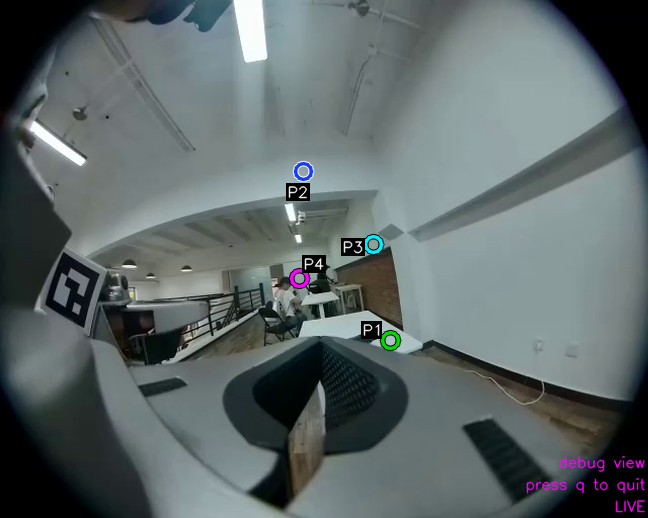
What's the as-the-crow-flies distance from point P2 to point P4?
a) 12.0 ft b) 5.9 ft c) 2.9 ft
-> a)
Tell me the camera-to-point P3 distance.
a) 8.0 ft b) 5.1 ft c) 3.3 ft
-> a)
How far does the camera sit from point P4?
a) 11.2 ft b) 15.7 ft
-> b)
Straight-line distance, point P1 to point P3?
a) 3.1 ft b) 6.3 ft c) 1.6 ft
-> b)
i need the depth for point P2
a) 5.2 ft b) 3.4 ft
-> a)
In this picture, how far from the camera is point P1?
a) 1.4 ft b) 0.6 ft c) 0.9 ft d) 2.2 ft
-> d)
